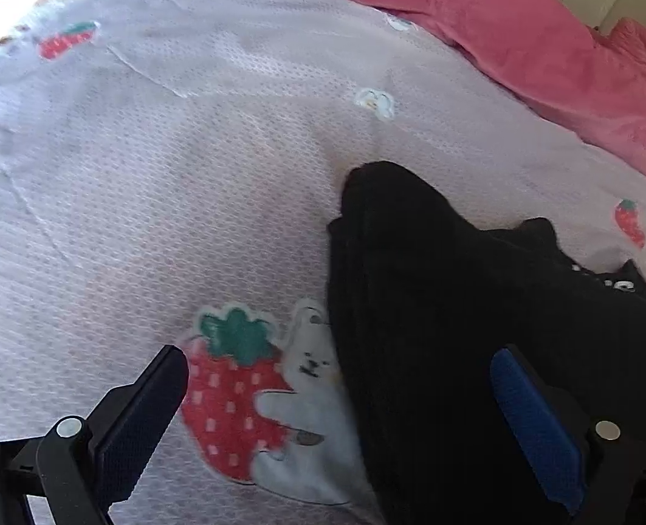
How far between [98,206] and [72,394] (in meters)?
0.09

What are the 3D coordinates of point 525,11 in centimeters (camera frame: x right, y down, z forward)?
(26.5, -32.9, 35.5)

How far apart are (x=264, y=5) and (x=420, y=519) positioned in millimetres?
424

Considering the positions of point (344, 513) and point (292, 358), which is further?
point (292, 358)

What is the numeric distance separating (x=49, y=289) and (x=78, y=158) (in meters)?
0.08

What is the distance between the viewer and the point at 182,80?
0.23 meters

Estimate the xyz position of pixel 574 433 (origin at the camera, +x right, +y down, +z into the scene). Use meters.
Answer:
(0.055, 0.039, 0.063)

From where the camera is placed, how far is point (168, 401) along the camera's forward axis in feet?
0.32

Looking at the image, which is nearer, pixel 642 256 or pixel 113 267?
pixel 113 267

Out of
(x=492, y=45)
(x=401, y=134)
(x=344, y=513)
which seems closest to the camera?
(x=344, y=513)

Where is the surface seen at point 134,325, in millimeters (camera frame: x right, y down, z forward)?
(-79, 27, 141)

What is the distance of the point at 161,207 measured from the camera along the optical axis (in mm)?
172

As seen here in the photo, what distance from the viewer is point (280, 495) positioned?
0.12 metres

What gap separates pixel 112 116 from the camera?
0.629 feet

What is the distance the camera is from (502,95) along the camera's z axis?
14.34 inches

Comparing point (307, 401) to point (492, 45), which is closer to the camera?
point (307, 401)

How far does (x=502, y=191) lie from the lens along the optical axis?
261 mm

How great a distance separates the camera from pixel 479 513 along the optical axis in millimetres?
108

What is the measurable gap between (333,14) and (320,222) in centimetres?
28.6

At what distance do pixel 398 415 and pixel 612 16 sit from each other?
125.78 inches

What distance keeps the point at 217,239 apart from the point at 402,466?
0.13 m

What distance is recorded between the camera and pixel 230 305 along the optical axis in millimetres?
159

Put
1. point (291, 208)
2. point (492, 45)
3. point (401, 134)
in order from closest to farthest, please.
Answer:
point (291, 208), point (401, 134), point (492, 45)
